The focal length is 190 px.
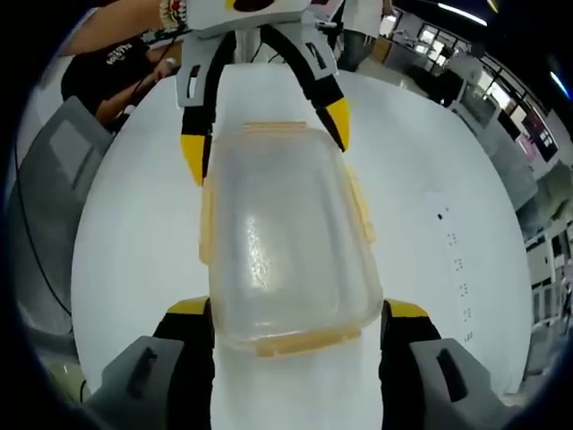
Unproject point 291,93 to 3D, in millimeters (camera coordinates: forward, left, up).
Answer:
(320, 4, 248)

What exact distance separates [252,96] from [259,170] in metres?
0.226

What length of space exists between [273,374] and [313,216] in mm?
156

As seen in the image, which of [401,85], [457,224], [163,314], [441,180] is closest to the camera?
[163,314]

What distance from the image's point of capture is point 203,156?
12.9 centimetres

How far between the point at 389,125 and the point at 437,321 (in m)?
0.358

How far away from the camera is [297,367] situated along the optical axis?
0.137 metres

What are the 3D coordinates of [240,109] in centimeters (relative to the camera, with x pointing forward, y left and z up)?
(27.8, 9.1, 18.5)

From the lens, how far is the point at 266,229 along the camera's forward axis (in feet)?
0.526

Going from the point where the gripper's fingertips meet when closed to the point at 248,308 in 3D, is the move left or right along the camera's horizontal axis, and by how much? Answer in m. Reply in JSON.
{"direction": "left", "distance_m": 0.045}

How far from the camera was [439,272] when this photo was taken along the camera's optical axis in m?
0.195

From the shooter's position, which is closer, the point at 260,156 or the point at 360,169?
the point at 260,156

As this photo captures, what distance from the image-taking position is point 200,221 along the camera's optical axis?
0.611 ft

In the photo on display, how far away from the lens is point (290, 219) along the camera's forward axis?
0.165 m

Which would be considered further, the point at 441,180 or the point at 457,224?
the point at 441,180

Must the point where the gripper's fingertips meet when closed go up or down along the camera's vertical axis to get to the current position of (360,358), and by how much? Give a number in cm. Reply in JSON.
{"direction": "down", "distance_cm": 8.7}

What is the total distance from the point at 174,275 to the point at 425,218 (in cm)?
32.8

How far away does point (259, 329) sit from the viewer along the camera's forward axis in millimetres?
122

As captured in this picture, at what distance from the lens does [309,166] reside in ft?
0.611

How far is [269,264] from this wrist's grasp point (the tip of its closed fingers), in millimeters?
40

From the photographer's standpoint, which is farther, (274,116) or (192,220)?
(274,116)

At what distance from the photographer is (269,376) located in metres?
0.129

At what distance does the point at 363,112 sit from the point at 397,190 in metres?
0.194

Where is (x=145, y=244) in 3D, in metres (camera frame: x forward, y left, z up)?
(0.165, 0.168, -0.030)

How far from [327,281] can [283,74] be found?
460 millimetres

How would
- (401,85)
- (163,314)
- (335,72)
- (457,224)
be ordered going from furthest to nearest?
(401,85)
(457,224)
(163,314)
(335,72)

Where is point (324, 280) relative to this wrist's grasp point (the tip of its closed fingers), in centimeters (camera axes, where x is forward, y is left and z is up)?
(1.3, -1.3, 0.7)
